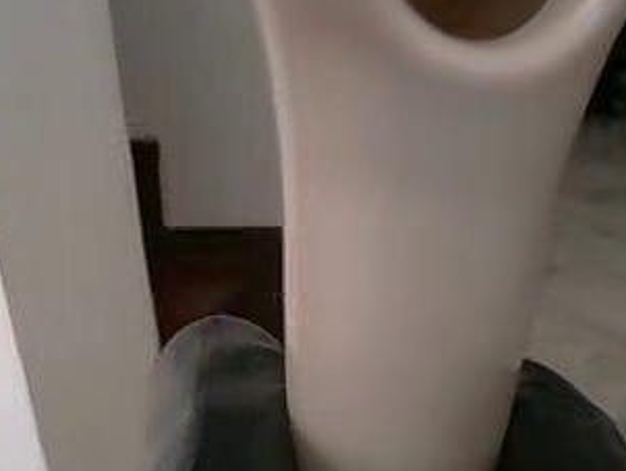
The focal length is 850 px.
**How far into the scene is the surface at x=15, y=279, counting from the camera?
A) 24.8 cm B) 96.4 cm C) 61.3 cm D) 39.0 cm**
D

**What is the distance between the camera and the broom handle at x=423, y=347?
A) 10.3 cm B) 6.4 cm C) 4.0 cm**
B

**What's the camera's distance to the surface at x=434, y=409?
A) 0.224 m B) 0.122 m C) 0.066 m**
C

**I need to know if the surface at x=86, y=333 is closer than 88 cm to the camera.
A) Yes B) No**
A

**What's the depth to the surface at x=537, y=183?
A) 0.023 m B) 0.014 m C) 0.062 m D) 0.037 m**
C

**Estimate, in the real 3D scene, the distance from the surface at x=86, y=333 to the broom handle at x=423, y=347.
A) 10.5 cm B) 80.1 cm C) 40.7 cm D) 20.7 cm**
C

